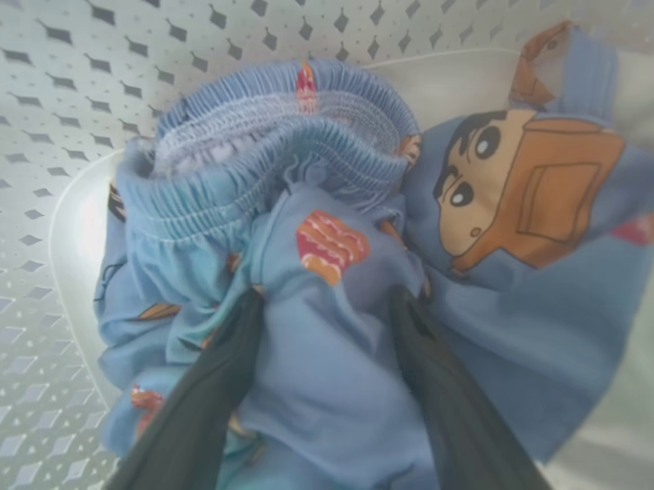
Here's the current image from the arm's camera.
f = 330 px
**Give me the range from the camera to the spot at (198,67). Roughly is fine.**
About 5 inches

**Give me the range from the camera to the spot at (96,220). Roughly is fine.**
About 7 inches

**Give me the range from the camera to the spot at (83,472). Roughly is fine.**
About 6 inches

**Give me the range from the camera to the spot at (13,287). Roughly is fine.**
About 6 inches

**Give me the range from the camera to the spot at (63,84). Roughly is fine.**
About 5 inches

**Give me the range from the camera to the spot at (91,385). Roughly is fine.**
About 7 inches

